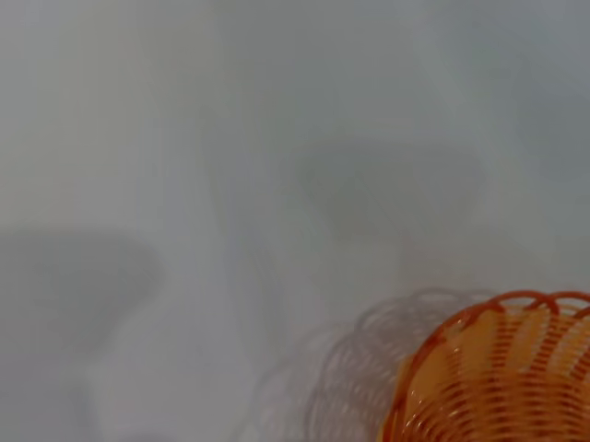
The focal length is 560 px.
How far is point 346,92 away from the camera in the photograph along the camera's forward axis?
0.891 ft

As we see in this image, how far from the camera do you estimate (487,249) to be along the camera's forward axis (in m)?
0.271

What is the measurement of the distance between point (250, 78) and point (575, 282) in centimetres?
19.2

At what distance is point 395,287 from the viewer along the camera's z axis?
24.6 cm

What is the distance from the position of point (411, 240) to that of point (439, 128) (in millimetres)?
67

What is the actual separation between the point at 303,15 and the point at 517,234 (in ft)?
0.499

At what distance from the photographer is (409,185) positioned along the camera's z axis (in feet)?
0.874

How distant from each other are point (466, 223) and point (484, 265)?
22 mm

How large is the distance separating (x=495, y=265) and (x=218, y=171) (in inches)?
5.50

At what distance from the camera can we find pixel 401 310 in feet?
0.797

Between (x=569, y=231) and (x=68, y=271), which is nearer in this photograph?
(x=68, y=271)

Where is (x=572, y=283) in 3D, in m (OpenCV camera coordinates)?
(0.144, 0.030, 0.288)

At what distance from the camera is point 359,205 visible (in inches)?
9.93

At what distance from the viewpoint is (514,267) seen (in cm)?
27.4

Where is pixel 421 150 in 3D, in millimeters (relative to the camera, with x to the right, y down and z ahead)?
(65, -36, 277)

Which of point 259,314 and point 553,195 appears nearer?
point 259,314

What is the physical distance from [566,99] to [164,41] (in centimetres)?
23.7

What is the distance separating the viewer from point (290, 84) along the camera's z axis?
0.260m

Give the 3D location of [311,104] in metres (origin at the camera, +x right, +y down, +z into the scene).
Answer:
(0.010, -0.055, 0.261)

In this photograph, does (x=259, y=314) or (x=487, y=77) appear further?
(x=487, y=77)

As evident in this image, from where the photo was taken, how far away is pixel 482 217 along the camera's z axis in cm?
27.7
